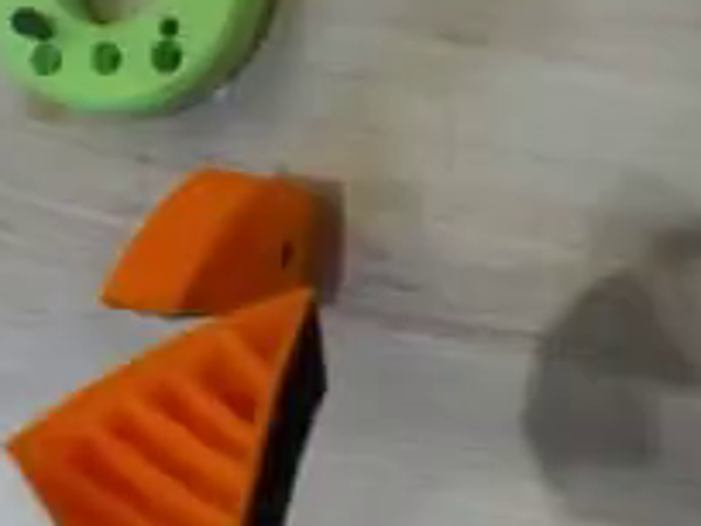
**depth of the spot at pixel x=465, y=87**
39.0 cm from the camera.

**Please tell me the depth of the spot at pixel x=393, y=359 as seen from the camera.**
About 39.6 cm from the camera.

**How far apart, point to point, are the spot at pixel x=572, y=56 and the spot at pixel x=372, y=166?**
It's about 7.1 cm.

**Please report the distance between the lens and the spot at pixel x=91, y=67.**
Approximately 40.4 cm.

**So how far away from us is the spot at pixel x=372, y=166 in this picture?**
I'd estimate 39.8 cm.

